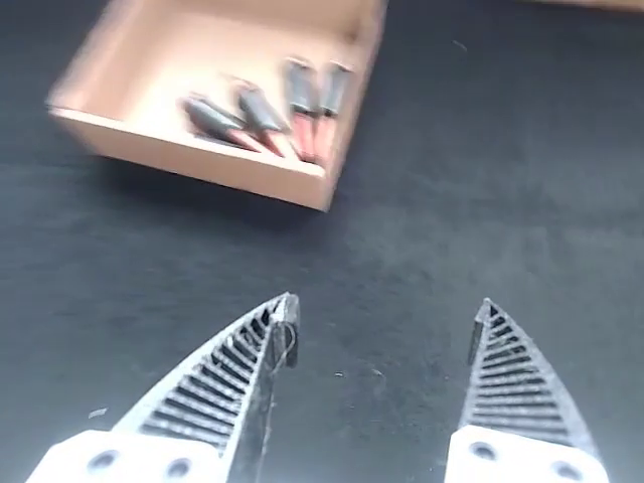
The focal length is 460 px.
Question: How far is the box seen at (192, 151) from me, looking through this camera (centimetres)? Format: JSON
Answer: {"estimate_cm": 26.4}

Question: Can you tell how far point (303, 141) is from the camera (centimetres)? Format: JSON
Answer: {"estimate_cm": 29.5}

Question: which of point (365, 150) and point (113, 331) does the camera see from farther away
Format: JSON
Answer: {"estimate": "point (365, 150)"}

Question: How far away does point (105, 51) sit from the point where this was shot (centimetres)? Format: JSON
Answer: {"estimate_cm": 28.4}

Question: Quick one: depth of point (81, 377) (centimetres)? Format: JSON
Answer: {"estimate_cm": 24.8}

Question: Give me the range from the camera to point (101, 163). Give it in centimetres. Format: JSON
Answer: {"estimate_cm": 30.8}

